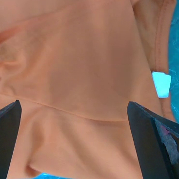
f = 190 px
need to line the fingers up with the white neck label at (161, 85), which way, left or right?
Relative to my fingers, the white neck label at (161, 85) is on my right.
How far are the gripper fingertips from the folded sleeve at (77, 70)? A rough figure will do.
Measured at the fingertips, my distance to the folded sleeve at (77, 70) is 7 cm.
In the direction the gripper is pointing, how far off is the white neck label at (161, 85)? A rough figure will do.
The forward offset of the white neck label at (161, 85) from the gripper's fingertips along the tool axis is 4 cm.
